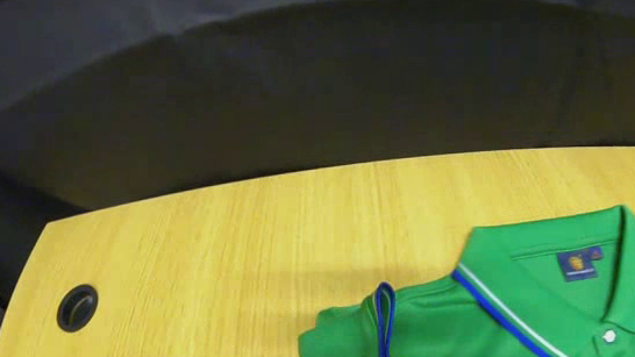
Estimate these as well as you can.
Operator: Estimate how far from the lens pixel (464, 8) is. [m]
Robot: Pixel (464, 8) sits about 0.241 m away.
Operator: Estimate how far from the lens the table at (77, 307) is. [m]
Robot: The table at (77, 307) sits about 0.268 m away.
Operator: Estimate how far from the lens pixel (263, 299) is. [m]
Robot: Pixel (263, 299) sits about 0.243 m away.
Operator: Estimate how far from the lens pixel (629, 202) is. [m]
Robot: Pixel (629, 202) sits about 0.249 m away.
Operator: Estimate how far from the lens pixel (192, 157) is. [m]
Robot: Pixel (192, 157) sits about 0.345 m away.
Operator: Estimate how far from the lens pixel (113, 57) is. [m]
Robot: Pixel (113, 57) sits about 0.267 m away.
